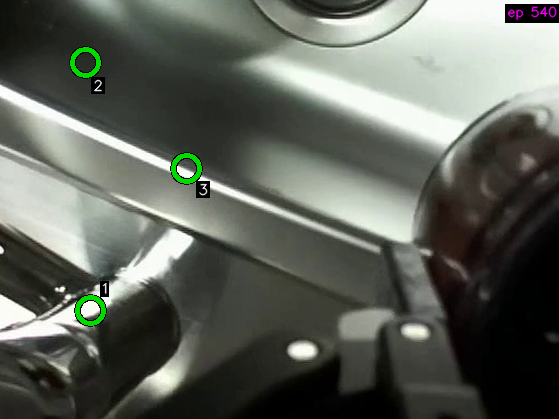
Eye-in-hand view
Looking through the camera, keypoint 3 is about three hundred twenty-eight millimetres away.
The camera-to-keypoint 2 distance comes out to four hundred fifty-seven millimetres.
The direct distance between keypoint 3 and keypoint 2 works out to one hundred sixty-three millimetres.
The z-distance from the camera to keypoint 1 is two hundred ninety-nine millimetres.
